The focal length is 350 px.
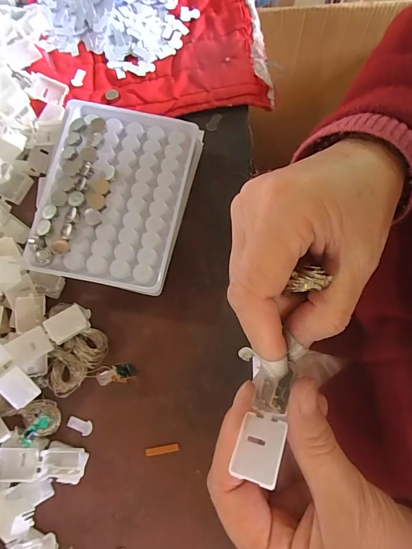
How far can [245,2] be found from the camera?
1.025ft

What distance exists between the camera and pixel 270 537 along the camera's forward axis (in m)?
0.15

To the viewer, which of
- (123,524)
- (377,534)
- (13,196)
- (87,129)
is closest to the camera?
(377,534)

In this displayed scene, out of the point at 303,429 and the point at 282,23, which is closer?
the point at 303,429

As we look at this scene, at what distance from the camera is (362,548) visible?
0.14m

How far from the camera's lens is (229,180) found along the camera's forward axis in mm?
280

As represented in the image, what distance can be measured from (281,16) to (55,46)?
17.39 inches

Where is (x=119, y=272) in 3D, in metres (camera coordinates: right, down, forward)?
(-0.057, -0.002, 0.236)

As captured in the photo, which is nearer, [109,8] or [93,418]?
[93,418]

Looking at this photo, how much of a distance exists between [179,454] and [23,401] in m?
0.11

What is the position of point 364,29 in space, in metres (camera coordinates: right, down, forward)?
(0.280, -0.433, 0.620)

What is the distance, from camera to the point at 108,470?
0.24 m

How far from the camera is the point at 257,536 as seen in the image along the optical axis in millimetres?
145

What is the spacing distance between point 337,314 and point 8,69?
331 mm

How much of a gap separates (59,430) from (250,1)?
38.3 centimetres

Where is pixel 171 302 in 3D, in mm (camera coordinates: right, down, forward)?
(-25, 20, 261)

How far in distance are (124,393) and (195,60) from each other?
282 mm

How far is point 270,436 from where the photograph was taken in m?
0.15

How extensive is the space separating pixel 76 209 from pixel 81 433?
0.15m

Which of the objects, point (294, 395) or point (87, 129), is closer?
point (294, 395)

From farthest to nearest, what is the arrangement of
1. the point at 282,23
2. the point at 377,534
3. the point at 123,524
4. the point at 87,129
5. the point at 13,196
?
the point at 282,23
the point at 13,196
the point at 87,129
the point at 123,524
the point at 377,534

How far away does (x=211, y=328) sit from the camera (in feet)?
0.83

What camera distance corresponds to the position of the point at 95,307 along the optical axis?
0.26m
